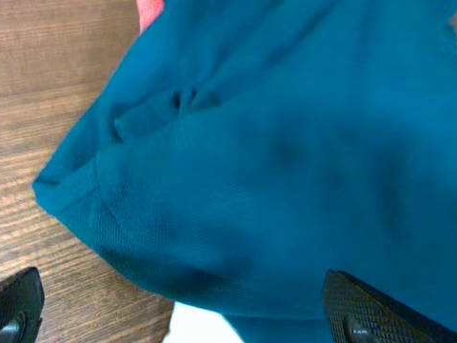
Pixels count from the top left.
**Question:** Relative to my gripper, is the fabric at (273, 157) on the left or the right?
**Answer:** Right.

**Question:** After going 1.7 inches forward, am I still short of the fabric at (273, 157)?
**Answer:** Yes.

